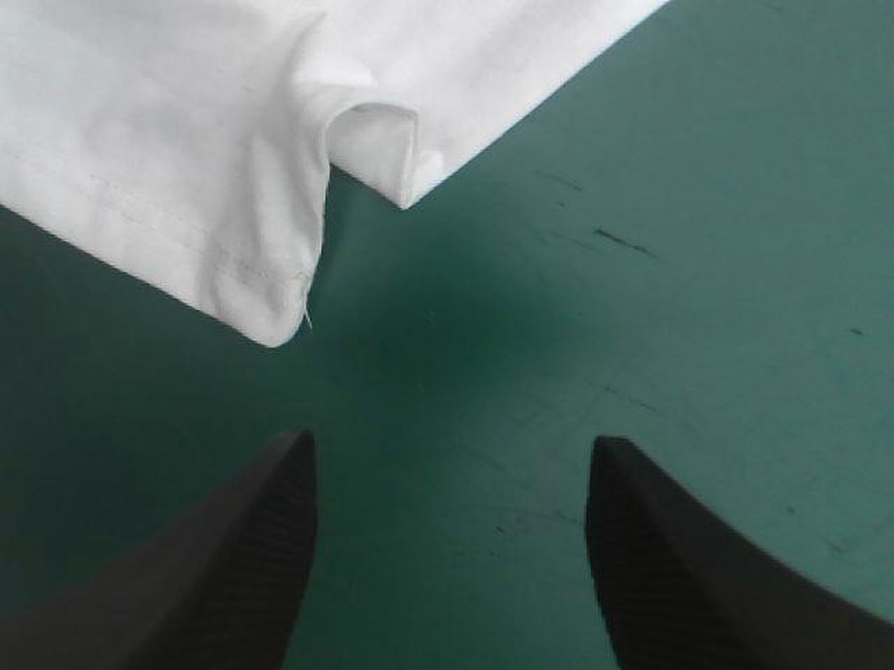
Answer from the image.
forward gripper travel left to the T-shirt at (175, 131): 4.1 in
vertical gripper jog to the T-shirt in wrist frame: 1.9 in up
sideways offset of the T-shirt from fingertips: 3.2 in left
